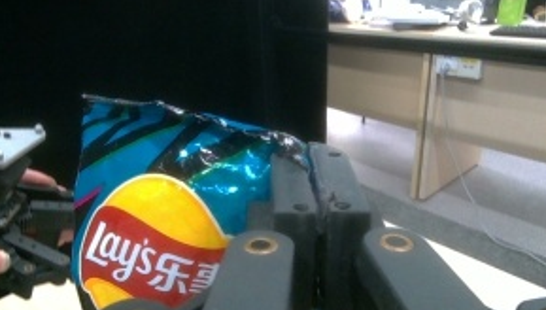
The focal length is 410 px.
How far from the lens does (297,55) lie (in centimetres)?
145.3

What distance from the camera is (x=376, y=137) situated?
250.5cm

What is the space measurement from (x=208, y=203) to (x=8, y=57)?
1242mm

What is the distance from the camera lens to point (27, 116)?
1.159 meters

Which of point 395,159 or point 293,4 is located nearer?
point 293,4

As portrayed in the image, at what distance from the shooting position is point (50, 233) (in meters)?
0.328

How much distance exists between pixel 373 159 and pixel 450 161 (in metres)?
0.436

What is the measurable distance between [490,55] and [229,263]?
1110 millimetres

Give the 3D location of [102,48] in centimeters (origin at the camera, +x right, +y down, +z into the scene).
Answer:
(-51.7, -32.5, 123.8)

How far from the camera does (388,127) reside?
2.620 meters

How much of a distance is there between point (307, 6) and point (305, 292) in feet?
4.594

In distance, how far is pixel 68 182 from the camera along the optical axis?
1282mm

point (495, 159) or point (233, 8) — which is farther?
point (495, 159)

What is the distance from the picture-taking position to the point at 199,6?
1.392m

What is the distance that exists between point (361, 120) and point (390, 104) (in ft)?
3.319

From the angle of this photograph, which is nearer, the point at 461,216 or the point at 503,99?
the point at 503,99

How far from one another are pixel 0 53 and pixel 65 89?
0.604 ft

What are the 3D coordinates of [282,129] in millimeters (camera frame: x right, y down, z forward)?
(38, -101, 1632)

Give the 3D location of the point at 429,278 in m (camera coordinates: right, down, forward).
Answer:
(0.024, 0.019, 0.062)

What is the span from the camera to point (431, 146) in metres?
1.703

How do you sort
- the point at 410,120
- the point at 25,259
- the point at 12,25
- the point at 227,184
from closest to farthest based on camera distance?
the point at 227,184, the point at 25,259, the point at 12,25, the point at 410,120

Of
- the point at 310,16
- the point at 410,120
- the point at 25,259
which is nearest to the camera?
the point at 25,259

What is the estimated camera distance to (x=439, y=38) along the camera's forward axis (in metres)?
1.085
